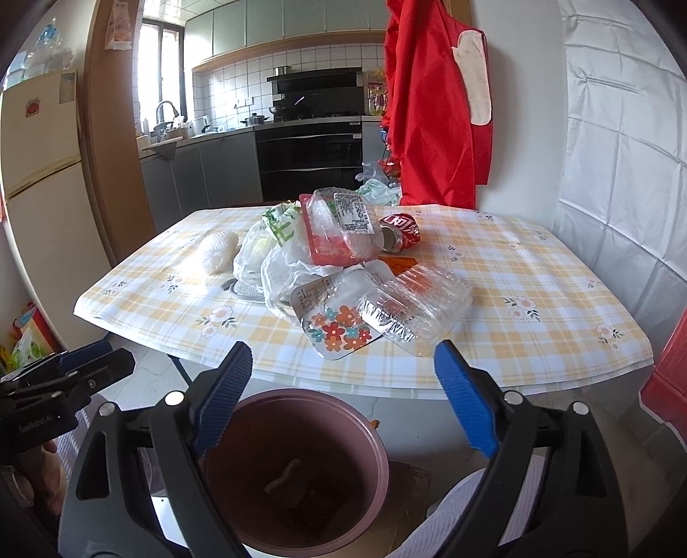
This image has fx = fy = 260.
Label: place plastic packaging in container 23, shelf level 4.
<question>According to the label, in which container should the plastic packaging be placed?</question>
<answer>Container 23.</answer>
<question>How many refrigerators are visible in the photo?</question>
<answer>One refrigerator.</answer>
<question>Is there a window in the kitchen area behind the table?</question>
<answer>Yes, there is.</answer>
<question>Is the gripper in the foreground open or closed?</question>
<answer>The gripper is open.</answer>
<question>Quick one: depth of the oven @ (309,159) in cm?</question>
<answer>203 cm or so.</answer>
<question>nearer the camera? the bin @ (296,472) or the surface at (201,317)</question>
<answer>It looks like the surface at (201,317) is nearer.</answer>
<question>How far is the checked table @ (537,292) from where the picture was taken in cm?</question>
<answer>38 cm or so.</answer>
<question>Give me the direct distance from the flowered pouch @ (339,326) to the oven @ (309,159). Measure in cm.</question>
<answer>Roughly 200 cm in a straight line.</answer>
